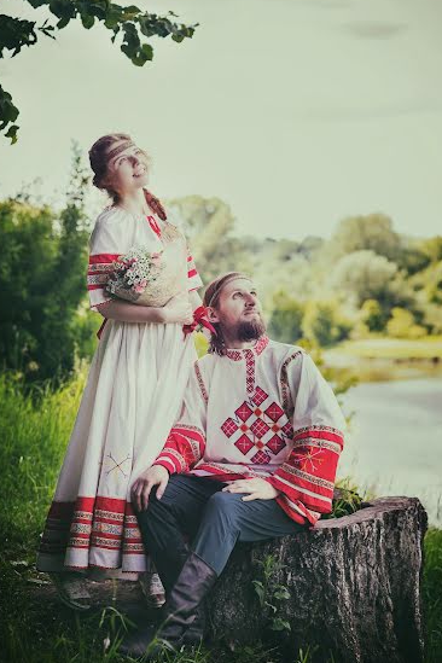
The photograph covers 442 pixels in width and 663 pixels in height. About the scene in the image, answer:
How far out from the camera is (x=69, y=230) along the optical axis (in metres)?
7.28

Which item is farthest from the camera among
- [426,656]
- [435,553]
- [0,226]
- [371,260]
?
[371,260]

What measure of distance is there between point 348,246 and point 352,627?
5.75 meters

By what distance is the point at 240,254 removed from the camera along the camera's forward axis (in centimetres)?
859

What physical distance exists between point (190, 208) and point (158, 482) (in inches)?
222

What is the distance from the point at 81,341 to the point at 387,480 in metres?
2.91

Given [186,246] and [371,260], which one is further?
[371,260]

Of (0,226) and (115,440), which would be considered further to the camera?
(0,226)

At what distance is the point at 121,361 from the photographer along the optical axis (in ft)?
10.8

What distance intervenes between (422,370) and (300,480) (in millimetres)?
5273

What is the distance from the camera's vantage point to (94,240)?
10.9 ft

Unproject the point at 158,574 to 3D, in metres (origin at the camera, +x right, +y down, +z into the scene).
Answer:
(-0.23, 0.89, 3.16)

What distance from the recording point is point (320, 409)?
3110mm

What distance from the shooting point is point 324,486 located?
121 inches

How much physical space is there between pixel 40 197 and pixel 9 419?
7.63 feet

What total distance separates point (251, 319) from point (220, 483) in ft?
2.09

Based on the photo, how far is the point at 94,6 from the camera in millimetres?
3200

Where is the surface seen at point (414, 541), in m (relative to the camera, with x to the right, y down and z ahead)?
(0.75, 0.81, 3.34)

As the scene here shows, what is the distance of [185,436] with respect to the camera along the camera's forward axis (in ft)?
10.8

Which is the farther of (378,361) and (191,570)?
(378,361)

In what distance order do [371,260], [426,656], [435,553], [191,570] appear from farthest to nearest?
[371,260], [435,553], [426,656], [191,570]

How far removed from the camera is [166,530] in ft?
10.2

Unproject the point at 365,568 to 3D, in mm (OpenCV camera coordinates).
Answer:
(531, 871, 3178)
